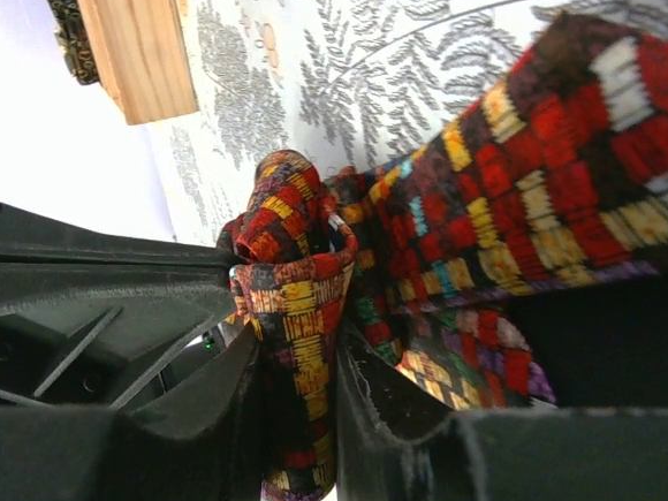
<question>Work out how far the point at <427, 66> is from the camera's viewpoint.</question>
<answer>Its depth is about 110 millimetres.</answer>
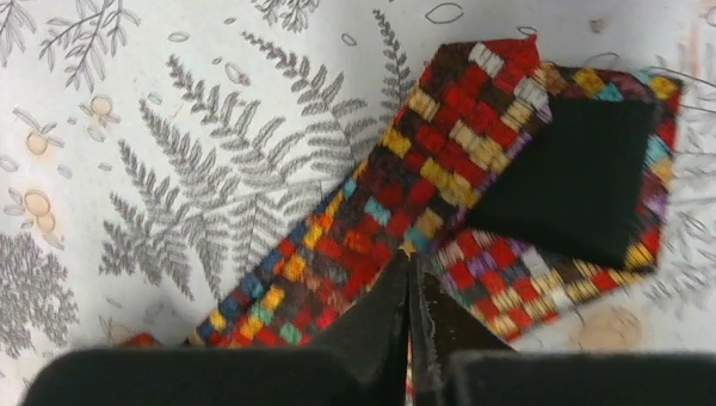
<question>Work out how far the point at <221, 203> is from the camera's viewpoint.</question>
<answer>Its depth is about 184 millimetres.</answer>
